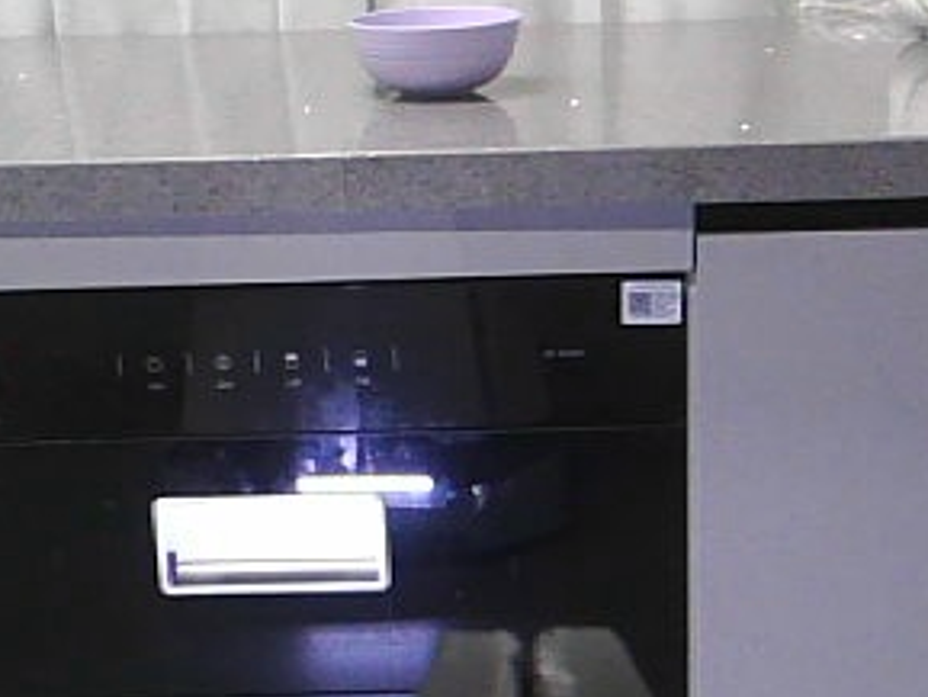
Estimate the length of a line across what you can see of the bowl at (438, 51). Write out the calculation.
Physical size: about 11.7 cm
Edges: (358, 51), (512, 51)
Apparent size = 512 - 358 = 154 px
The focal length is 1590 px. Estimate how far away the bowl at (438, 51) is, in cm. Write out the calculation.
Depth = focal length * physical size / apparent size = 1590 * 11.7 / 154 = 120.8 cm
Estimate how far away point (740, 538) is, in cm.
110.0
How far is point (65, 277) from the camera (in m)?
1.05
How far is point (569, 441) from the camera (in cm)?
108.3
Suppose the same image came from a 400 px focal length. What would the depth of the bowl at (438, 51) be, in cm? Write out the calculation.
Depth = focal length * physical size / apparent size = 400 * 11.7 / 154 = 30.4 cm
